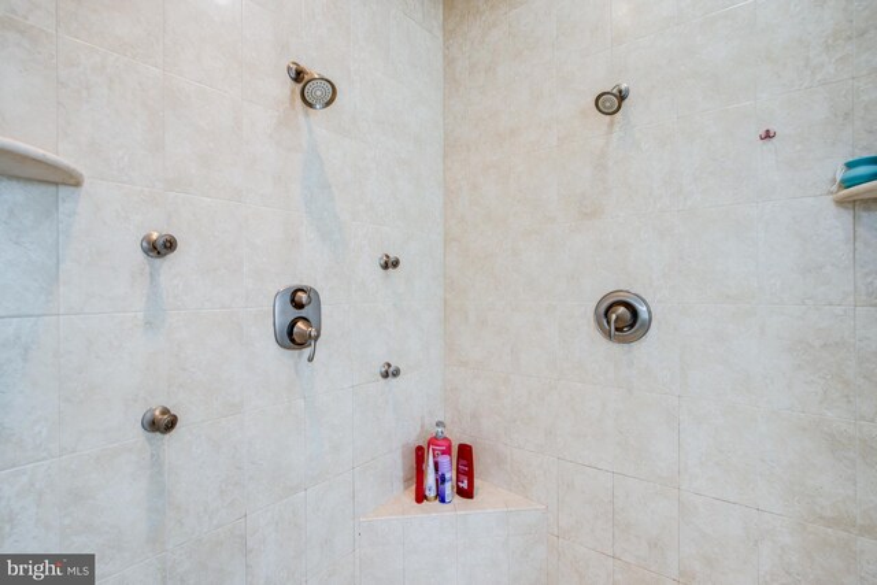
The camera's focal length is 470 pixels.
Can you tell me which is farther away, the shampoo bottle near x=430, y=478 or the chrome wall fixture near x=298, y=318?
The shampoo bottle
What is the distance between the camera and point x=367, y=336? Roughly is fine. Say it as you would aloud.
One hundred forty-seven centimetres
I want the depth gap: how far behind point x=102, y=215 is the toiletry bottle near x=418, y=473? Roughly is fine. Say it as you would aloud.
Fifty-eight centimetres
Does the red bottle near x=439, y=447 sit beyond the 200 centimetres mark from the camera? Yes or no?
No
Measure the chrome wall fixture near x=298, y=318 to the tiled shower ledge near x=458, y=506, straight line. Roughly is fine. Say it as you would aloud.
Eighty centimetres
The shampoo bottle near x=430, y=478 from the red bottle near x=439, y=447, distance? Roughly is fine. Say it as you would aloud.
Eleven centimetres
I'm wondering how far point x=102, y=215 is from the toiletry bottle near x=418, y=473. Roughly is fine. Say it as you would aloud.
One hundred thirteen centimetres
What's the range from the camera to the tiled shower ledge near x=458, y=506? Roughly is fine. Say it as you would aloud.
One hundred fifty-two centimetres
